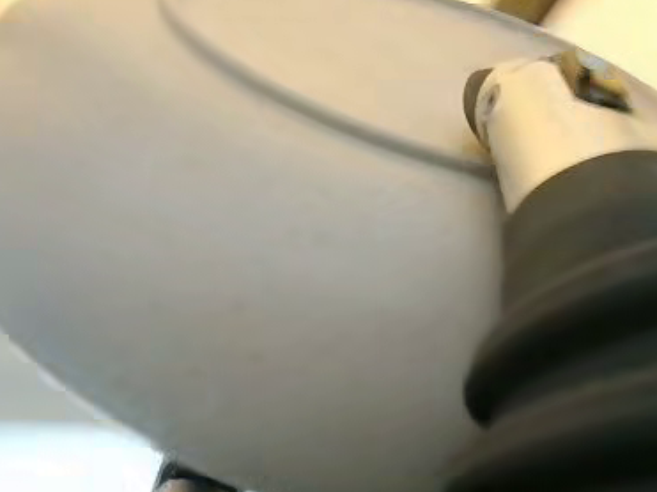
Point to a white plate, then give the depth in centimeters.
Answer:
(218, 257), 7.8 centimeters

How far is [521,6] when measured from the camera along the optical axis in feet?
1.455

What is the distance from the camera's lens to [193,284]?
0.078 metres

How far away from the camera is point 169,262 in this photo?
0.257ft

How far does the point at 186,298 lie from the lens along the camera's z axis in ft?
0.255

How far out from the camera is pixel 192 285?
3.06 inches

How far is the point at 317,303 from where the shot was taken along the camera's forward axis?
7.6cm

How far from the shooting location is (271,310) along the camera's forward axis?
0.250ft

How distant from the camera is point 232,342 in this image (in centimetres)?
7.6
